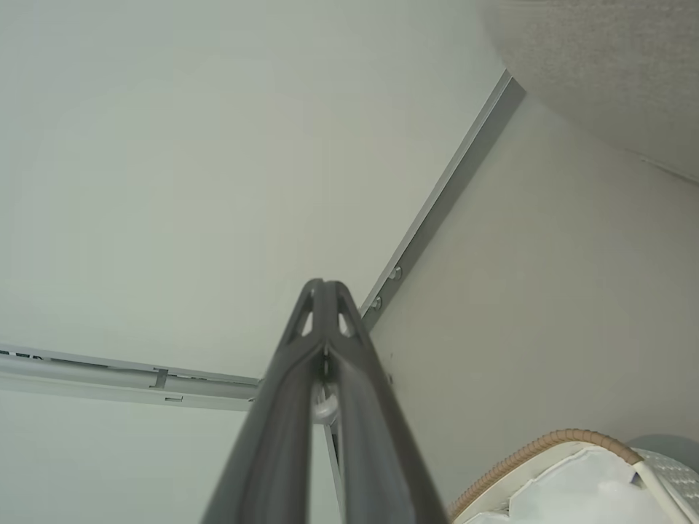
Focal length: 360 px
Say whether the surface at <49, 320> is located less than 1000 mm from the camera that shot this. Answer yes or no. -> yes
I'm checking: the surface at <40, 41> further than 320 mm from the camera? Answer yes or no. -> yes
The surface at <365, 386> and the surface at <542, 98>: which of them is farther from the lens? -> the surface at <542, 98>
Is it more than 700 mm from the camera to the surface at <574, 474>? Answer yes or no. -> no
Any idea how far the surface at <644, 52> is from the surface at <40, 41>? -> 647 mm
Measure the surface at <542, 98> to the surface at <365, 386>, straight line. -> 378 mm
